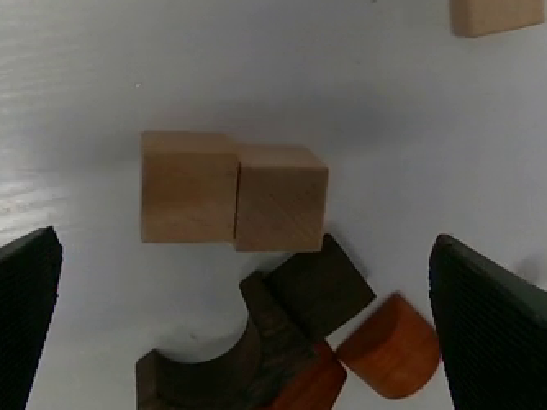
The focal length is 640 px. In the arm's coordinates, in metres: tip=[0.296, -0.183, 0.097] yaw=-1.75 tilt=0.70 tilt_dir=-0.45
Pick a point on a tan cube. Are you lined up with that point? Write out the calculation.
Tan cube: at (190, 169)
Spot straight below the gripper: (209, 184)
Offset right in the image ≈ -0.006 m
Offset up in the image ≈ 0.006 m
Image right, in the arm's axes = (cos(yaw), sin(yaw)) = (cos(-1.75), sin(-1.75)) = (-0.178, -0.984)
Image up, in the arm's axes = (-sin(yaw), cos(yaw)) = (0.984, -0.178)
Move = offset right × image right + offset up × image up = -0.006 × (-0.178, -0.984) + 0.006 × (0.984, -0.178) = (0.007, 0.005) m
New position = tip + move = (0.296, -0.183) + (0.007, 0.005) = (0.303, -0.178) m
Length of the move = √(0.007² + 0.005²) = 0.009 m
Lined up (within 0.02 m)? 0.009 < 0.02, so yes
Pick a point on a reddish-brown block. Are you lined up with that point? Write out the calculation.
Reddish-brown block: at (393, 350)
Spot straight below the gripper: (209, 184)
Offset right in the image ≈ 0.072 m
Offset up in the image ≈ -0.073 m
Image right, in the arm's axes = (cos(yaw), sin(yaw)) = (cos(-1.75), sin(-1.75)) = (-0.178, -0.984)
Image up, in the arm's axes = (-sin(yaw), cos(yaw)) = (0.984, -0.178)
Move = offset right × image right + offset up × image up = 0.072 × (-0.178, -0.984) + (-0.073) × (0.984, -0.178) = (-0.085, -0.058) m
New position = tip + move = (0.296, -0.183) + (-0.085, -0.058) = (0.211, -0.241) m
Length of the move = √((-0.085)² + (-0.058)²) = 0.103 m
Lined up (within 0.02 m)? 0.103 ≥ 0.02, so no
